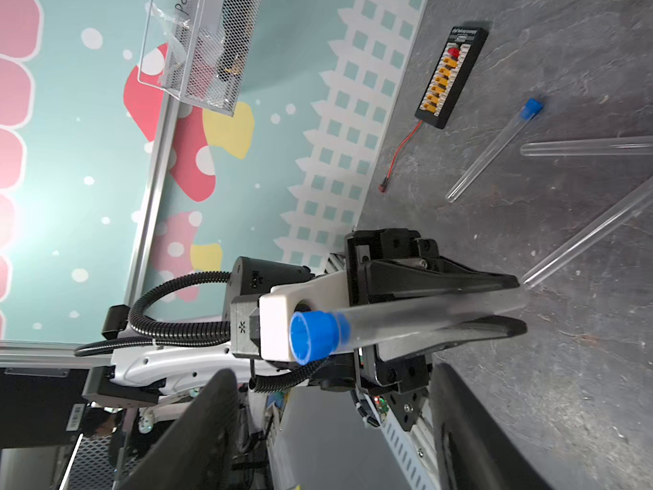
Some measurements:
(1) can u tell if the held tube near [424, 316] is left or right of gripper
(1) left
(2) right
Solution: 2
(2) Which lies nearer to the arm's fingertips, the blue stopper near [312, 336] or the blue plug near [531, 108]?
(1) the blue plug
(2) the blue stopper
Solution: 2
(3) The held tube near [424, 316]: how far in front of the fingers, along the direction the hand points?
(1) 0.015 m
(2) 0.053 m
(3) 0.029 m
Solution: 2
